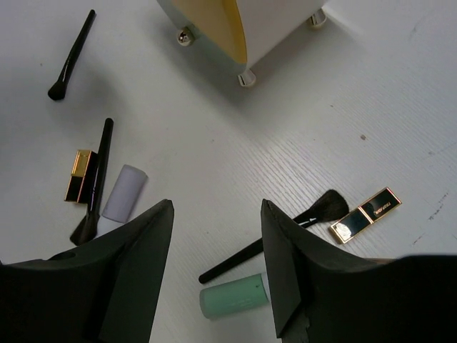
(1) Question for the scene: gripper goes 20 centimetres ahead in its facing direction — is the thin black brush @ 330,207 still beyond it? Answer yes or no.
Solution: no
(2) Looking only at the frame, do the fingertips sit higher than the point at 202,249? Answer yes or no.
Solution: Yes.
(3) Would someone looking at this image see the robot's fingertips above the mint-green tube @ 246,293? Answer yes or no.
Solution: Yes.
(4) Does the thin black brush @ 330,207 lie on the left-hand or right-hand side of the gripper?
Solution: Right, I think.
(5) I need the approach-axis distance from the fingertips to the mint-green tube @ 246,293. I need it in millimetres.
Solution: 8 millimetres in the pointing direction.
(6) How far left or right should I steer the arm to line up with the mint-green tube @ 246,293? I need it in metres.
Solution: It comes to 0.025 metres right.
